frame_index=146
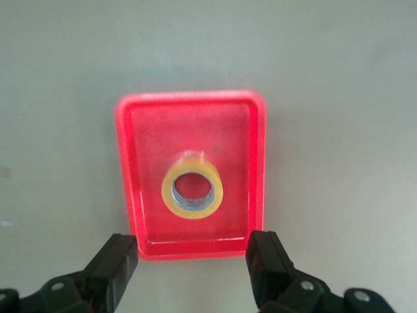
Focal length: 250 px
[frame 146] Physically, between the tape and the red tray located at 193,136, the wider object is the red tray.
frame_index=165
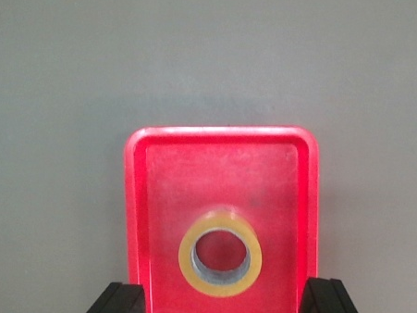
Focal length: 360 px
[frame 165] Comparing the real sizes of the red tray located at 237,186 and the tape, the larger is the red tray.
